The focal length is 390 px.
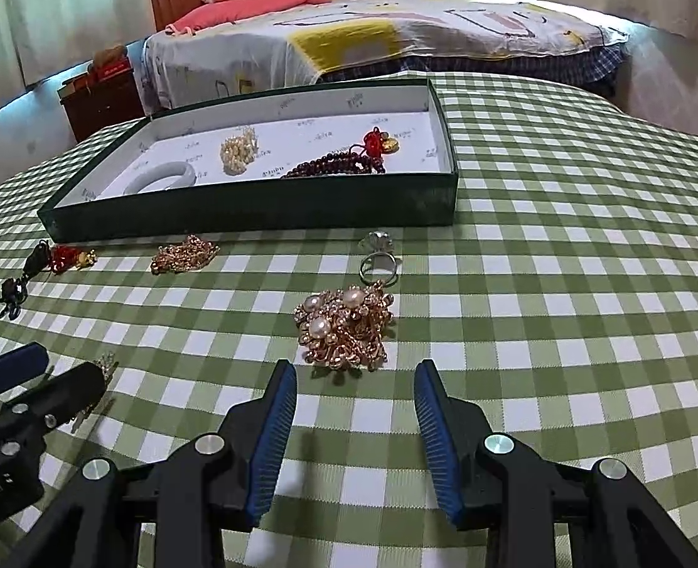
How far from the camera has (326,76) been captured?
23.31 inches

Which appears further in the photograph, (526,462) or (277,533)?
(277,533)

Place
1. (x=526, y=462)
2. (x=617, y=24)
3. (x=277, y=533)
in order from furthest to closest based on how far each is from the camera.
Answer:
1. (x=617, y=24)
2. (x=277, y=533)
3. (x=526, y=462)

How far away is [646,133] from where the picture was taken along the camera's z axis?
32.3 cm

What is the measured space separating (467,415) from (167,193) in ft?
0.71

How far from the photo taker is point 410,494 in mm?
116

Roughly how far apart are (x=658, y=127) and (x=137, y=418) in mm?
578

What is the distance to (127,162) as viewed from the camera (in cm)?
36.0

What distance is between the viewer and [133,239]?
0.25 metres

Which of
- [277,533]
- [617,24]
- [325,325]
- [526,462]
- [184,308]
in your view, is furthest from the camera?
[617,24]

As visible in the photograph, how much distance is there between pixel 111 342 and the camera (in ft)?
0.59

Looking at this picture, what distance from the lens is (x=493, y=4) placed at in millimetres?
1141

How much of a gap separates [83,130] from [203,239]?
218.0 centimetres

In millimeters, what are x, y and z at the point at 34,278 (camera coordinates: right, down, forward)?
(-255, -3, 237)

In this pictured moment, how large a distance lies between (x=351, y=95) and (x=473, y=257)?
0.25 metres

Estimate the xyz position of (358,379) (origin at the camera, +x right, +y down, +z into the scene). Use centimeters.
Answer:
(0.4, 3.8, 15.4)

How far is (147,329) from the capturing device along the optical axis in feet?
0.61

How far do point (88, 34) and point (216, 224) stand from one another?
8.130ft

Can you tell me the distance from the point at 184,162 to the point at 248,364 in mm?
231

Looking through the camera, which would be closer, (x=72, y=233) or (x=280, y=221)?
(x=280, y=221)

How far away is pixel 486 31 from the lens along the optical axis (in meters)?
0.78

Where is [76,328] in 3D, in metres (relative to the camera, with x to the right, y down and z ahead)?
(-0.164, 0.028, 0.191)

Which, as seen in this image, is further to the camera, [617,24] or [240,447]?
[617,24]
